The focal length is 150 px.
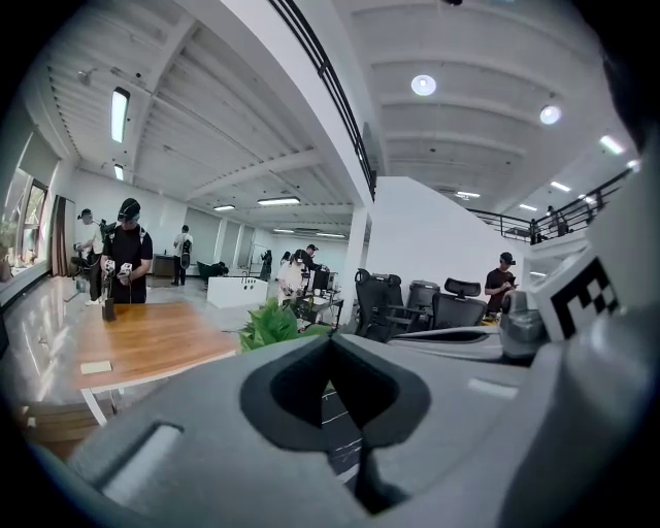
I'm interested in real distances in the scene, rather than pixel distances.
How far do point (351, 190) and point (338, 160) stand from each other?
773mm

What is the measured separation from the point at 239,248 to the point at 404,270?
4.871m

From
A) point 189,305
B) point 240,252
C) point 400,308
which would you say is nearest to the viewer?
point 189,305

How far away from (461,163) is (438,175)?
1.269 meters

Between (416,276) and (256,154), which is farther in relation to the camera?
(416,276)

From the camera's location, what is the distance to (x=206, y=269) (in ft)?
13.218

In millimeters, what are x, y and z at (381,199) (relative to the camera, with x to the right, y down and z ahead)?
(1345, -1664, 3883)

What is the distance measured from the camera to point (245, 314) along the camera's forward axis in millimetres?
3097

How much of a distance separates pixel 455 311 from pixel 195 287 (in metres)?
5.686

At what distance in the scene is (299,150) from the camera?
74.15 inches

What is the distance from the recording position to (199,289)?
3.630m

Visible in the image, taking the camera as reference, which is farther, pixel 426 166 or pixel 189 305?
pixel 426 166

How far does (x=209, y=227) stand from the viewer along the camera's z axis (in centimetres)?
437.9

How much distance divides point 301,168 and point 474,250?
4384 mm

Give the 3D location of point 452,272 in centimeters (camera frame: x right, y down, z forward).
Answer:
(292.5, 26.5, 318.8)

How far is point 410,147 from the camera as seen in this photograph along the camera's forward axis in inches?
182.49

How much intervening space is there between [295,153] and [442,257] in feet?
12.338

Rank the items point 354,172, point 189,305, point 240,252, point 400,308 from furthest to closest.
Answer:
point 240,252
point 354,172
point 400,308
point 189,305

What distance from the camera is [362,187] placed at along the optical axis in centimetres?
259.8

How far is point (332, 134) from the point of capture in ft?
4.440

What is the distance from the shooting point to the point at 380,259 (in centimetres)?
369.6

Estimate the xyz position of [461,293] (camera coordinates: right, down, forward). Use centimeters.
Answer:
(118.2, 28.7, 115.0)
